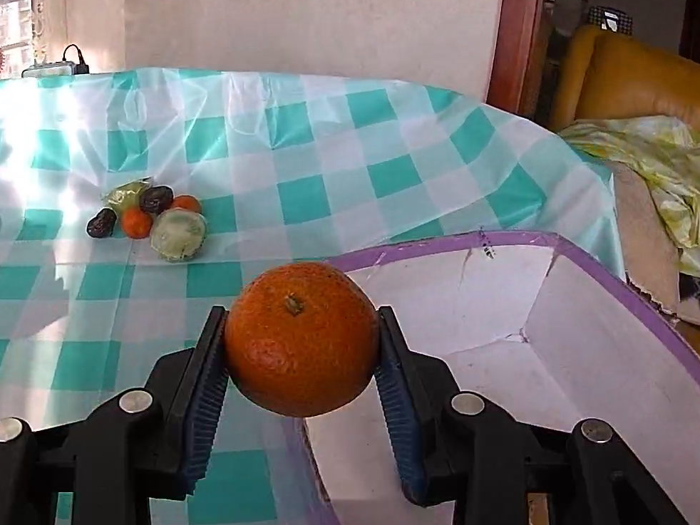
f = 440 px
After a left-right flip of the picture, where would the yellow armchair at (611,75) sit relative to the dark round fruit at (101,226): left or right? left
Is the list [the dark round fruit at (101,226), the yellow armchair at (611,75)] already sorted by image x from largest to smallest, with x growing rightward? no
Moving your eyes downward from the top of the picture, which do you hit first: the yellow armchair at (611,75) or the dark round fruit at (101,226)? the yellow armchair
